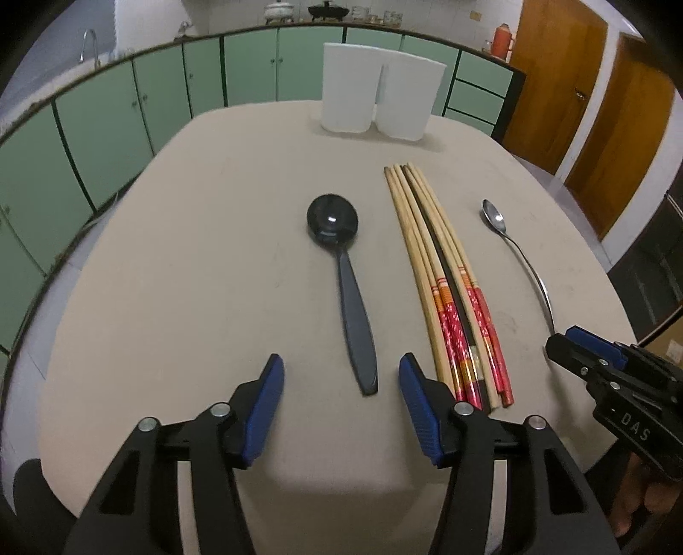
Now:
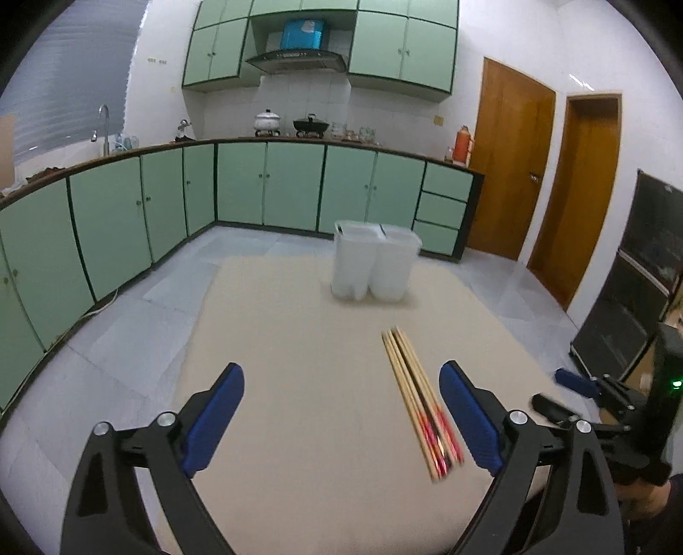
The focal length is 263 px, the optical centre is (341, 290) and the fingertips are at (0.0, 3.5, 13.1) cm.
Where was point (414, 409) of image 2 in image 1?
[428, 279]
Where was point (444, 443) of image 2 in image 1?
[480, 357]
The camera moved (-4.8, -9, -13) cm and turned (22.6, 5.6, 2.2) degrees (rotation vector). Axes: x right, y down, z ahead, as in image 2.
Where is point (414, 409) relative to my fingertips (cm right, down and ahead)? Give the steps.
Same point in image 1: (428, 279)
Lens distortion: too large to triangulate
Depth by eye ≈ 28.7 cm
Right of the camera ≈ 9.0 cm
Down from the camera ≈ 14.5 cm
Offset = (right, down, depth) - fingertips = (9.0, 14.5, 28.7) - (0.0, 3.5, 13.1) = (9.0, 11.0, 15.6) cm
Would closing now pinch that exact spot? no
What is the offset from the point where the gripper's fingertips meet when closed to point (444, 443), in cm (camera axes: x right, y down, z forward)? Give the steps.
Same point in image 1: (480, 357)
Lens distortion: too large to triangulate
Depth by eye ≈ 24.6 cm
Right of the camera ≈ 11.8 cm
Down from the camera ≈ 17.4 cm
Offset = (right, down, depth) - fingertips = (11.8, 17.4, 24.6) - (0.0, 3.5, 13.1) = (11.8, 13.9, 11.5) cm
Would closing now pinch that exact spot? no
